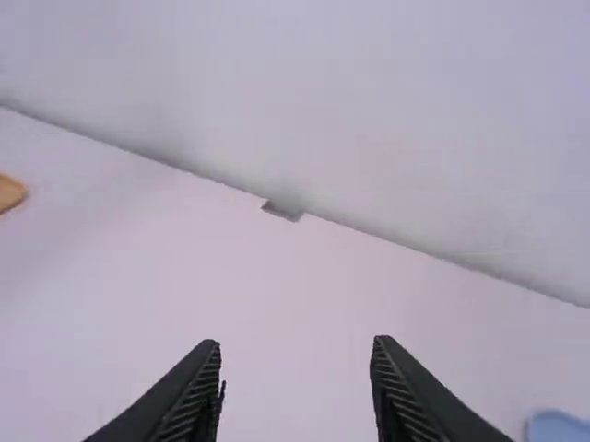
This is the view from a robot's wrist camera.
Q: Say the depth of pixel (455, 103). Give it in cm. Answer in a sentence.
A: The distance between the lens and pixel (455, 103) is 44.0 centimetres.
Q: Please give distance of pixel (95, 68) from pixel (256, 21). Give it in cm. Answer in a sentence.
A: The vector from pixel (95, 68) to pixel (256, 21) has a length of 34.4 centimetres.
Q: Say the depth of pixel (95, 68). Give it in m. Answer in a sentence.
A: The distance between the lens and pixel (95, 68) is 0.639 metres.
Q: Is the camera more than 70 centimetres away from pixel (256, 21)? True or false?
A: false
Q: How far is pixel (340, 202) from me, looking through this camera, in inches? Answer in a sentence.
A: The camera sees pixel (340, 202) at a depth of 23.2 inches.
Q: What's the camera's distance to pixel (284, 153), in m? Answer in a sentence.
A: The distance between the lens and pixel (284, 153) is 0.581 metres.
